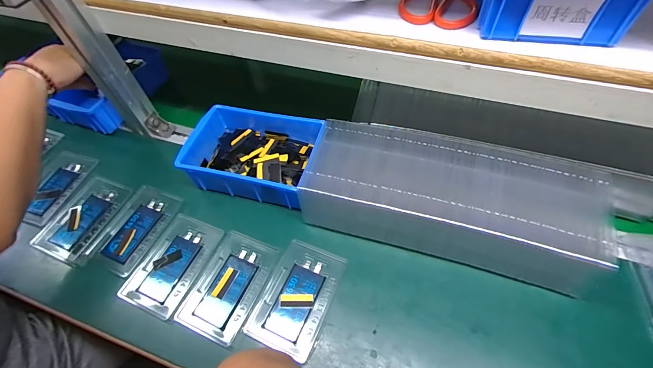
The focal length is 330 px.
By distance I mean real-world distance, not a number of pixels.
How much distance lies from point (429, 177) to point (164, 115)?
53.1 centimetres

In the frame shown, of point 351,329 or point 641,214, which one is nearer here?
point 351,329

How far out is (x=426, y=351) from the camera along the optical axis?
0.374 meters

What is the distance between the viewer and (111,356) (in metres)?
0.645

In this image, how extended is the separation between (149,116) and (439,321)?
55.0 cm

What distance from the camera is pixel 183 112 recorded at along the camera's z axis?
695mm

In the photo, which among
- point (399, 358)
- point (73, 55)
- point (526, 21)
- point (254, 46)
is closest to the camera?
point (526, 21)

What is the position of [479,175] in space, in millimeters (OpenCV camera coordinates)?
(187, -10, 404)

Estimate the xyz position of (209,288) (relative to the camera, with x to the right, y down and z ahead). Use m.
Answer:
(-0.150, 0.134, 0.423)

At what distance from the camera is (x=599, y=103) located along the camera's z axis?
32.0 cm

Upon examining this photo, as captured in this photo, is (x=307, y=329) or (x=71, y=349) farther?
(x=71, y=349)

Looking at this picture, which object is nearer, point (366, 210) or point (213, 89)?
point (366, 210)

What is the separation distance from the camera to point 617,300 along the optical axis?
0.400m

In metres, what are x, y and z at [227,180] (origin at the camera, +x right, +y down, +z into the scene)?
(-0.142, -0.005, 0.476)

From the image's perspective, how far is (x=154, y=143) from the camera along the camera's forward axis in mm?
591

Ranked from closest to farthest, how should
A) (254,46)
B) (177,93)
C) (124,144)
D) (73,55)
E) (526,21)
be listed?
(526,21), (254,46), (73,55), (124,144), (177,93)

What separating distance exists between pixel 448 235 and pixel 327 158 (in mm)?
174

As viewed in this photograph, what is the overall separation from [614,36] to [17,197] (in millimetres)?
650

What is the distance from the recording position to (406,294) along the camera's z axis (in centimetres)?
41.1

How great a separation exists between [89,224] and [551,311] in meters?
0.627

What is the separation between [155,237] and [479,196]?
43.3cm

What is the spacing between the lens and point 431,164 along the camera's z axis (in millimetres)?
414

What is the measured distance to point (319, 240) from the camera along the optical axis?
1.493ft
